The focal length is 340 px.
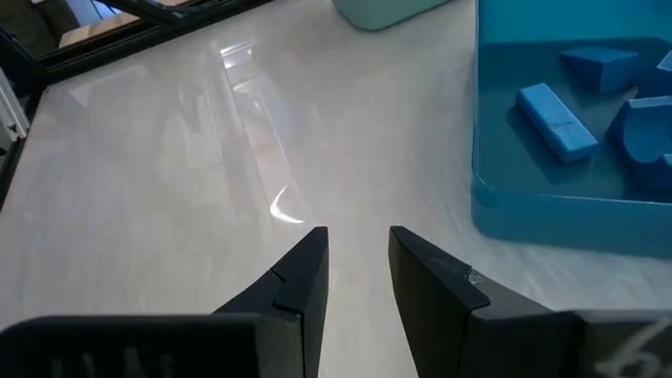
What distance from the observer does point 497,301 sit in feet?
0.204

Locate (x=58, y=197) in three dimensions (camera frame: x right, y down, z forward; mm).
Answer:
(-287, 11, 353)

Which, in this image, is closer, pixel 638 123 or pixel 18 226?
pixel 638 123

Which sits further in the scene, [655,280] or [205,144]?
[205,144]

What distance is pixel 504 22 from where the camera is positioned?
339 millimetres

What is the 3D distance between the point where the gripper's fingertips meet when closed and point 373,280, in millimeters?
136

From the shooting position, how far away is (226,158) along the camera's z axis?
338 millimetres

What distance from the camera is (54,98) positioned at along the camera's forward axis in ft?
1.586

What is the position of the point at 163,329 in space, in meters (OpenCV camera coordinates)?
(-0.017, 0.014, 0.034)

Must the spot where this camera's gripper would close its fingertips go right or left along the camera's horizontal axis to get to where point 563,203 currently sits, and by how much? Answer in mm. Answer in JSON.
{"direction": "right", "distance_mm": 109}

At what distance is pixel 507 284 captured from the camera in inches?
8.54

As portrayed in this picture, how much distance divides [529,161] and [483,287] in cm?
23.7

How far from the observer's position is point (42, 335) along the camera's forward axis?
3.4cm

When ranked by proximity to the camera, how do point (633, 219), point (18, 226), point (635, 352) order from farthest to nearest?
point (18, 226) > point (633, 219) > point (635, 352)

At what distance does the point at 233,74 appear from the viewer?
0.424 metres

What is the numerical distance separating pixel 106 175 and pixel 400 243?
371mm

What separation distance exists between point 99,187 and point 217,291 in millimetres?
199

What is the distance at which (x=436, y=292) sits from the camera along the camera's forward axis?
0.072 m

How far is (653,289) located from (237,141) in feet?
1.115

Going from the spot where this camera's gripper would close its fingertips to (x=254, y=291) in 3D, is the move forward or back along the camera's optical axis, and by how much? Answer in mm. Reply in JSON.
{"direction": "back", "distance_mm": 43}

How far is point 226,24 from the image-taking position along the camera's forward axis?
50.7cm

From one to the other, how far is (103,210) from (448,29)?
41.3cm

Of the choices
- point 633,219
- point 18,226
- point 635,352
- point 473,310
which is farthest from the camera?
point 18,226

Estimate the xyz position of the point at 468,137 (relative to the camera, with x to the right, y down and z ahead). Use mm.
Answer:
(116, -43, 293)

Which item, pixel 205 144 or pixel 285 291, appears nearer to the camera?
pixel 285 291

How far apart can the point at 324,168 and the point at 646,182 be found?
234 mm

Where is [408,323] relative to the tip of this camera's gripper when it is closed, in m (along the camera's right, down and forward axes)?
(0.009, 0.017, -0.020)
